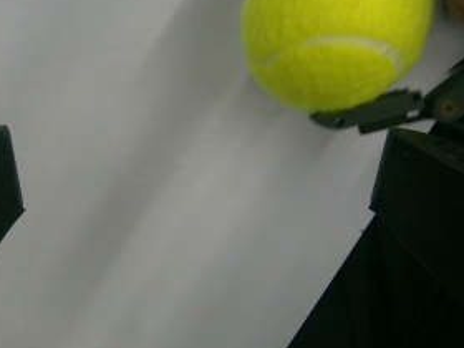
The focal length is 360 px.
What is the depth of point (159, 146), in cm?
20.8
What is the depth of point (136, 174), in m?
0.208
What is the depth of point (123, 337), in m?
0.218
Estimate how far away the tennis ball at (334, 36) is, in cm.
12.5
